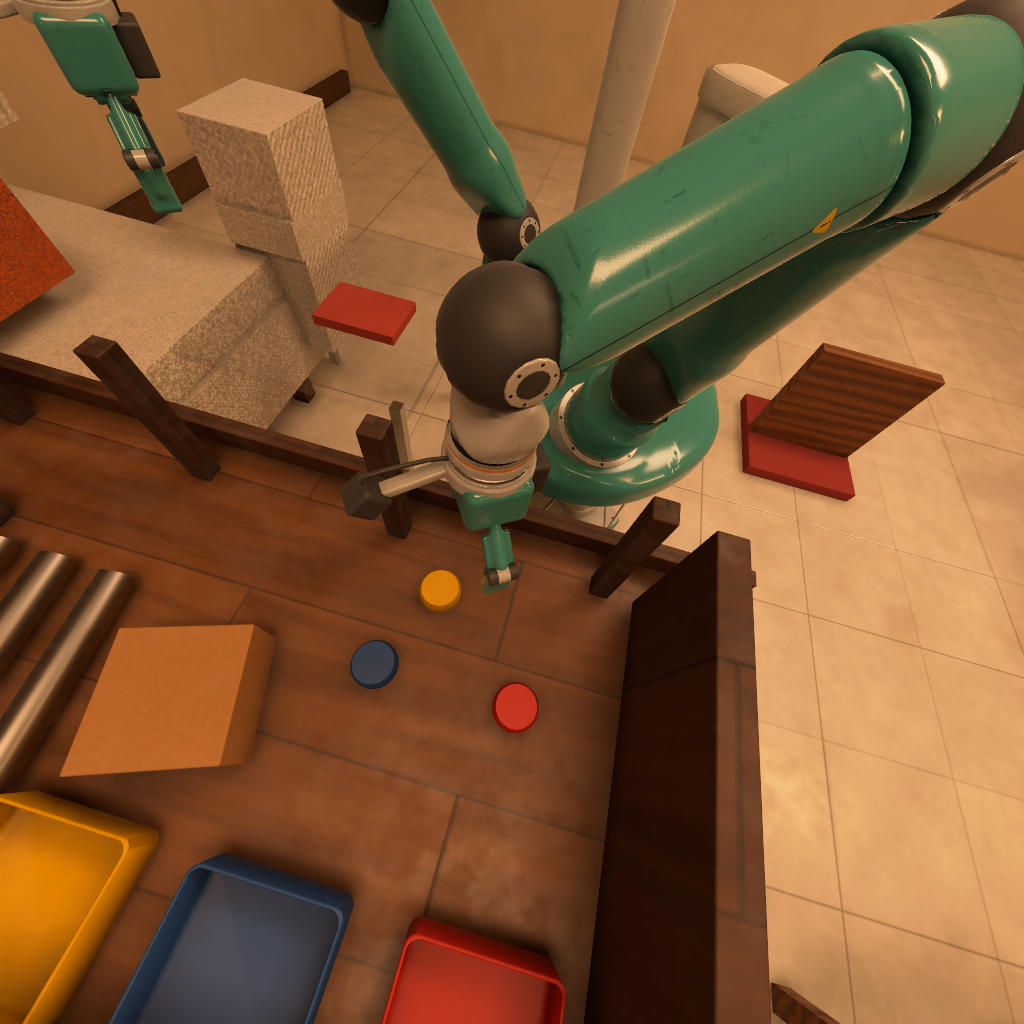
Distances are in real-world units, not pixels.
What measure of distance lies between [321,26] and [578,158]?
6.546ft

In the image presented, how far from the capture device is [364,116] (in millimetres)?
3104

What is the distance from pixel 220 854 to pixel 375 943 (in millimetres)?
153

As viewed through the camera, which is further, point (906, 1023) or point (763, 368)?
point (763, 368)

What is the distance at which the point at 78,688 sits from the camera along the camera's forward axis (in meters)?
0.414

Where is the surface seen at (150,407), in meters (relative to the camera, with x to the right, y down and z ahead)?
(-0.380, -0.110, 0.434)

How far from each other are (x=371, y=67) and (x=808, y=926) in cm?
534.6

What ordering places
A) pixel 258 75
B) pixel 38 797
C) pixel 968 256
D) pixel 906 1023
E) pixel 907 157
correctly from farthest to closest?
pixel 968 256, pixel 258 75, pixel 906 1023, pixel 38 797, pixel 907 157

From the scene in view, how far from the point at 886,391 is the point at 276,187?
80.94 inches

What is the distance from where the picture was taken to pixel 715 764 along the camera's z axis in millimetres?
267

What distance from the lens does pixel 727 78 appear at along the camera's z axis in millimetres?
503

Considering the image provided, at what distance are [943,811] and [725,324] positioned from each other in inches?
66.94

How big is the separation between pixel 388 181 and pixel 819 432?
114.34 inches

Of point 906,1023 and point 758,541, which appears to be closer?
point 906,1023

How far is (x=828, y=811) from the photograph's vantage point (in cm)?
116.9

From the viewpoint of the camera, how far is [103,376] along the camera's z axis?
39.4 centimetres

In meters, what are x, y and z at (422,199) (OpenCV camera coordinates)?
(-0.563, -1.965, 2.596)

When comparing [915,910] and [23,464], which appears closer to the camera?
[23,464]

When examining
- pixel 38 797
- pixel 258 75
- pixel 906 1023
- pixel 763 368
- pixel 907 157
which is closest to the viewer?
pixel 907 157

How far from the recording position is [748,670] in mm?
298

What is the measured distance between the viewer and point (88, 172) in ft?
6.138

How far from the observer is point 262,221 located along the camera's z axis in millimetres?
1099

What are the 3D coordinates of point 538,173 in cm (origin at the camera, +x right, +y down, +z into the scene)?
(19.0, -243.2, 296.6)
